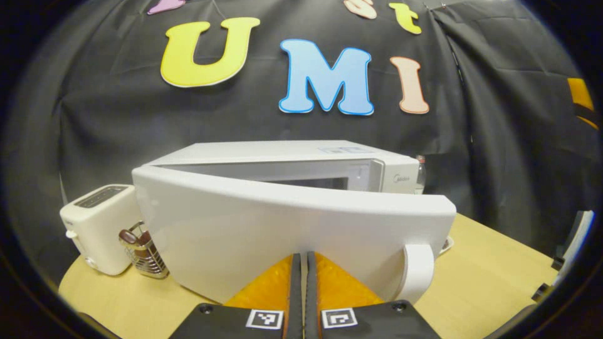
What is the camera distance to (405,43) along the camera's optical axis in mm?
700

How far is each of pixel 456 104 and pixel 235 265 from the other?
4.032 feet

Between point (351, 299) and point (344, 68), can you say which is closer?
point (351, 299)

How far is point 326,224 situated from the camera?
0.147 m

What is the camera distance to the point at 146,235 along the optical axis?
0.295m

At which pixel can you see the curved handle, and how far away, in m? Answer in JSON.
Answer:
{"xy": [418, 270], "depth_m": 0.119}

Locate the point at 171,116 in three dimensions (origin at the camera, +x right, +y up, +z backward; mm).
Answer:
(-410, 187, -514)

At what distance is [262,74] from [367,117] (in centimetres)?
42.3

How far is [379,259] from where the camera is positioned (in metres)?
0.148

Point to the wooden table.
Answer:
[488,286]

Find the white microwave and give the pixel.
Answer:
[300, 154]

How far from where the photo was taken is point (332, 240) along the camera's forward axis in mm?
150

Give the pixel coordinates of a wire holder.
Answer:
(143, 248)

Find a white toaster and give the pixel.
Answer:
(96, 226)

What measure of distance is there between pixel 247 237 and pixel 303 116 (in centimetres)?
55.8

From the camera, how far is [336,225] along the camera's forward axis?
0.478ft

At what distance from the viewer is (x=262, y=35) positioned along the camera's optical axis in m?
0.544

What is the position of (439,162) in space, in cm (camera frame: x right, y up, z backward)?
(66.5, 3.2, -79.8)

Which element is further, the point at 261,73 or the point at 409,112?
the point at 409,112

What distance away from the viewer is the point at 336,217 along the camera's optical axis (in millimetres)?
144

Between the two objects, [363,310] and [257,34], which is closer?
[363,310]

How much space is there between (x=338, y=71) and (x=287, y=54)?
200 millimetres
